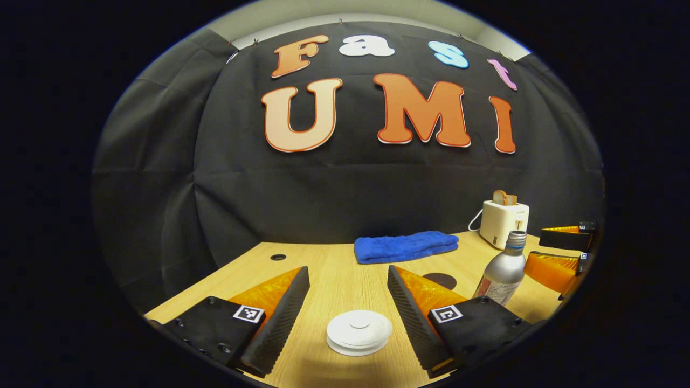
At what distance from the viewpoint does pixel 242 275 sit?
1.203ft

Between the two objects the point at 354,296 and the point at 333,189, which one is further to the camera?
the point at 333,189

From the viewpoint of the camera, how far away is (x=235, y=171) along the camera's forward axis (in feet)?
1.853

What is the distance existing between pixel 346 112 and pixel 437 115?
0.319 metres

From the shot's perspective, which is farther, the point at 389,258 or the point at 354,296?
the point at 389,258

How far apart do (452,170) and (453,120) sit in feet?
0.673

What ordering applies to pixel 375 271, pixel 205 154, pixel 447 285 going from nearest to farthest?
pixel 447 285, pixel 375 271, pixel 205 154

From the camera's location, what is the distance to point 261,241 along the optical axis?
65.1 cm

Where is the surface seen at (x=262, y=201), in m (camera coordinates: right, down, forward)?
(-0.320, 0.018, 0.612)

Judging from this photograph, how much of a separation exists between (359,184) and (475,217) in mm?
508

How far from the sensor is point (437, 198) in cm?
55.7

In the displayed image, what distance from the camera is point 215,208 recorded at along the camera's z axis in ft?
1.852

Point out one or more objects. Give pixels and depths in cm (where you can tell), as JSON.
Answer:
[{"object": "white teacup lid", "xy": [359, 332]}, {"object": "wood table", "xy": [334, 269], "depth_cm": 44.7}]

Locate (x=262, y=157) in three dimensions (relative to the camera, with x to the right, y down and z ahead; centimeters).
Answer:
(-30.8, -16.9, 57.4)

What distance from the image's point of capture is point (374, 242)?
1.843 feet

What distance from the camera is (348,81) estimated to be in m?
0.492

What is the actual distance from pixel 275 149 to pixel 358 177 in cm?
32.4

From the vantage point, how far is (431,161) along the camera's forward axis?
0.526 metres
